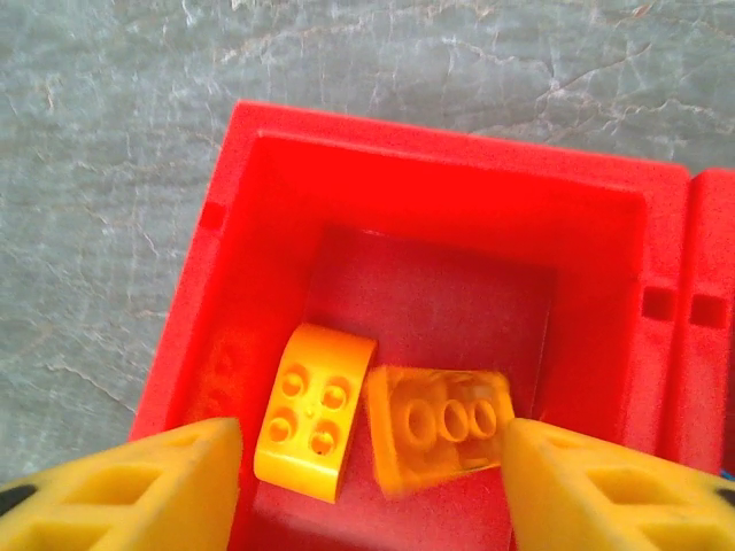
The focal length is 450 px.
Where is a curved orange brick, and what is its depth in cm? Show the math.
Position in the image: (311, 424)
Endpoints: (291, 489), (331, 330)
Size in the image = √((331 − 291)² + (489 − 330)²) = 164 px
Real size ≈ 5.9 cm
Distance = focal length × real size / size in the image = 450 × 5.9 / 164 = 16.2 cm
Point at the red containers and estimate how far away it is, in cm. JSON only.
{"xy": [450, 173], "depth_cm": 11.8}
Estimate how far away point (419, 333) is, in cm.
18.1
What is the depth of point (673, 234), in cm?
10.2
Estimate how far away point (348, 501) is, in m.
0.172
